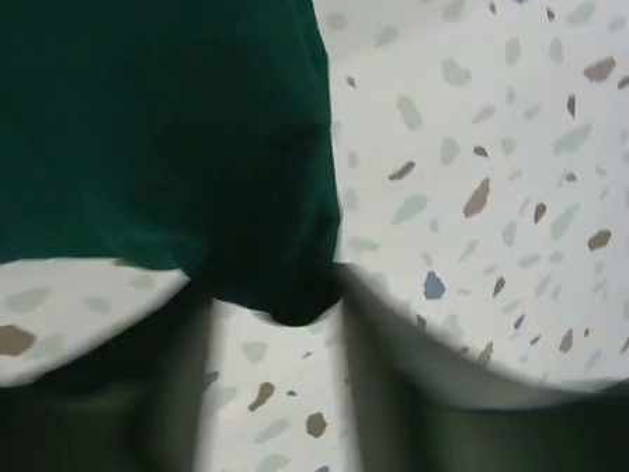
Measure how far the surface at (612, 113) and the surface at (388, 403) are from each other. I need it in centimetres. 28.8 cm.
What's the depth to the surface at (506, 290) (centimetres)? 33.7 cm.
Depth reading at the surface at (388, 403) (centimetres)? 7.8 cm.
At what distance from the camera does the surface at (121, 381) appear (centimetres)? 7.2 cm.
What's the z-distance of the surface at (584, 158) from the camera (centimetres)? 31.2 cm.
